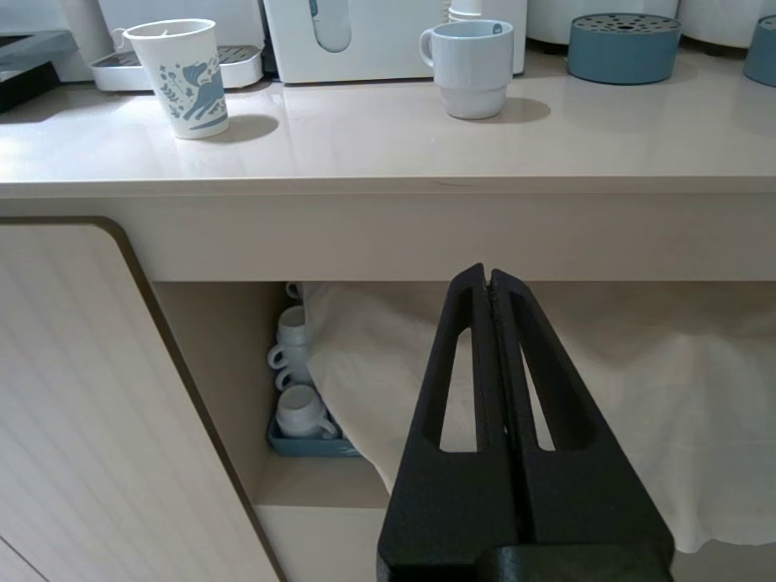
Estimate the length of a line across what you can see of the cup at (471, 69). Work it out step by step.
True span ≈ 7.3 cm
Edges: (433, 69), (512, 69)
Span in pixels = 512 - 433 = 79 px
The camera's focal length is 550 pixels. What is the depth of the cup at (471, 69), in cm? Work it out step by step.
Distance = focal length · true span / span in pixels = 550 · 7.3 / 79 = 50.8 cm
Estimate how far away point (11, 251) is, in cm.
49.5
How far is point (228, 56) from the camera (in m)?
0.65
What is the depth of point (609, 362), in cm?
70.9
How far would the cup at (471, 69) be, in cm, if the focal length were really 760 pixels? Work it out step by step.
Distance = focal length · true span / span in pixels = 760 · 7.3 / 79 = 70.2 cm
